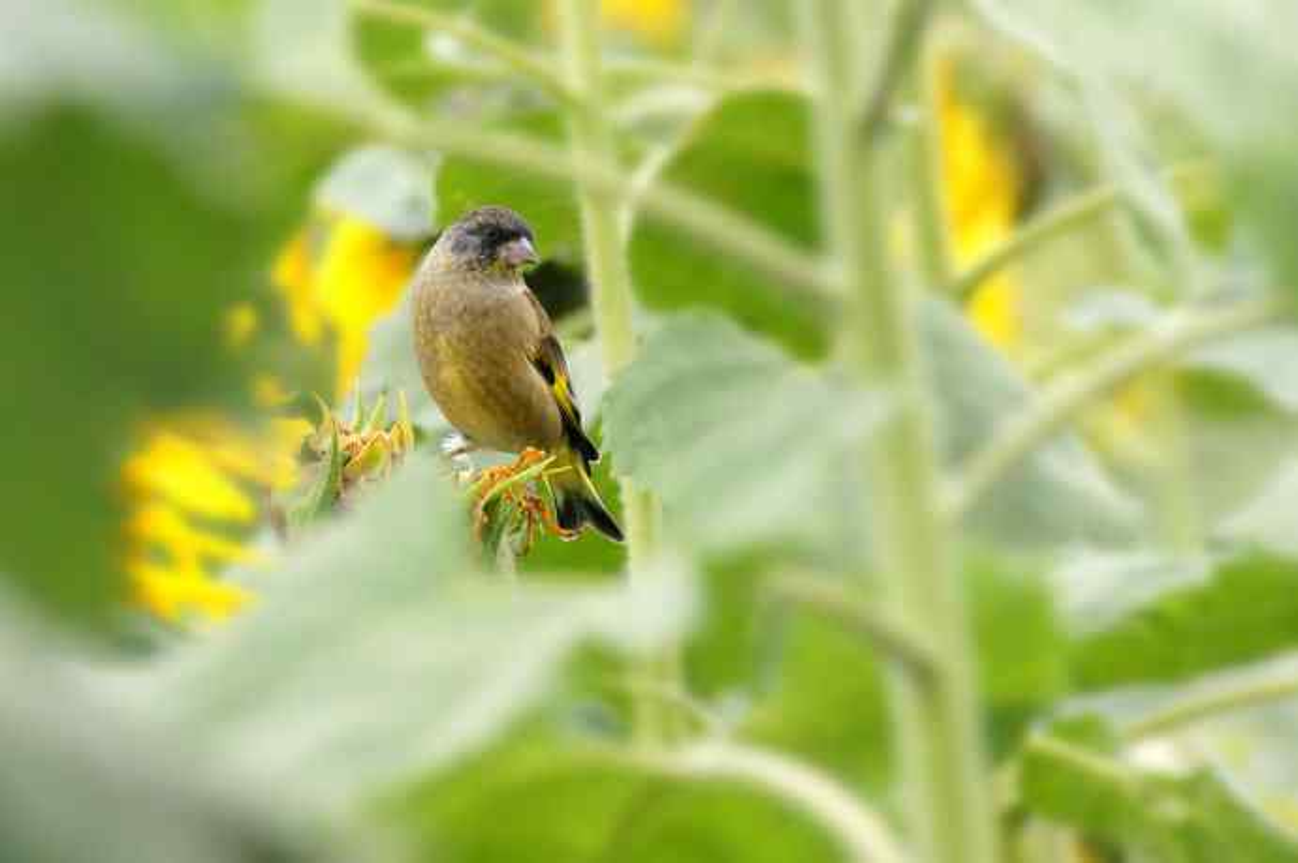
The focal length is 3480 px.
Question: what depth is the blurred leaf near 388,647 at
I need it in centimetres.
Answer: Around 118.4 centimetres

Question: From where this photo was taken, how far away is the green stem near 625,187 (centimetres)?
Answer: Around 132.8 centimetres

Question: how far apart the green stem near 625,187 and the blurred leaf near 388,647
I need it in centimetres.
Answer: Around 23.4 centimetres

